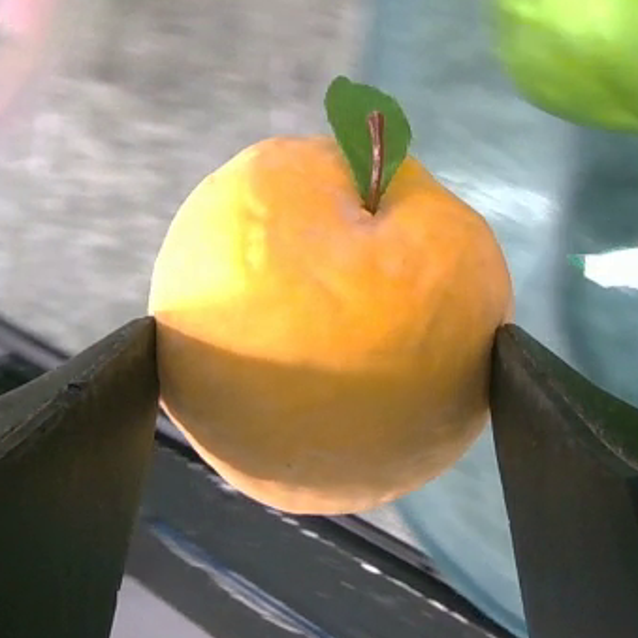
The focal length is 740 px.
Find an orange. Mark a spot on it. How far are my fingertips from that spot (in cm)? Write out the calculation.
Where the fingertips would meet: at (323, 338), depth ≈ 14.9 cm
Orange: at (326, 317), depth ≈ 12.5 cm
Ahead = object depth - fingertip depth = 12.5 - 14.9 = -2.4 cm
Right of the fingertips ≈ 0.1 cm
Down from the fingertips ≈ -0.7 cm
Distance = sqrt(ahead^2 + right^2 + down^2) = sqrt((-2.4)^2 + 0.1^2 + (-0.7)^2) = 2.5 cm
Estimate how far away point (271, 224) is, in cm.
13.1
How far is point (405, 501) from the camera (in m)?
0.340
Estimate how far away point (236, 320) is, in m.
0.126
